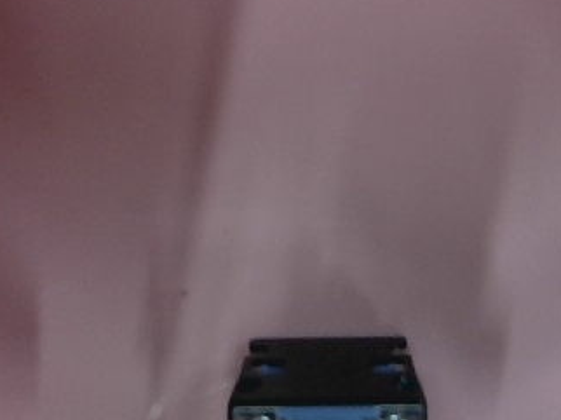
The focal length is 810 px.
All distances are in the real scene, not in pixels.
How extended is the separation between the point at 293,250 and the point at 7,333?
6.2 centimetres

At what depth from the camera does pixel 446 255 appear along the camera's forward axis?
0.531 ft

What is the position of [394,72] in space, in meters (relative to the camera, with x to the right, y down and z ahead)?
(0.022, -0.026, 0.153)

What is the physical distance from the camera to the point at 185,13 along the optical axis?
151 millimetres

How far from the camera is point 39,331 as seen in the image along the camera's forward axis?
0.558 ft

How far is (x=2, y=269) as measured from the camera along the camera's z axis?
0.166 meters

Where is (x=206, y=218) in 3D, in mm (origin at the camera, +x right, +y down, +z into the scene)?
(-15, 2, 162)

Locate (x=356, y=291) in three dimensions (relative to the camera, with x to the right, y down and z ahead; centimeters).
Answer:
(1.5, 1.7, 16.5)

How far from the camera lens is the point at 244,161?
0.520ft

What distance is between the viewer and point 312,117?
156mm

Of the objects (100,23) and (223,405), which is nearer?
(100,23)

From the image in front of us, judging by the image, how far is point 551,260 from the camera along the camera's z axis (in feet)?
0.529

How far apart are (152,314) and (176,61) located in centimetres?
5.2

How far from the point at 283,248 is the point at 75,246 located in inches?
1.65

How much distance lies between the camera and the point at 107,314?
169 millimetres

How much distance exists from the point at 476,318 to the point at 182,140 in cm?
6.9

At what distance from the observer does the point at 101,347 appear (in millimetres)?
171

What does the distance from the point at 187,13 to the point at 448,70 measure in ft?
0.166

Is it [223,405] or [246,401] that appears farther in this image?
[223,405]

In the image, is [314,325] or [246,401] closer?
[246,401]

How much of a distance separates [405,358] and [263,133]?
0.051 meters
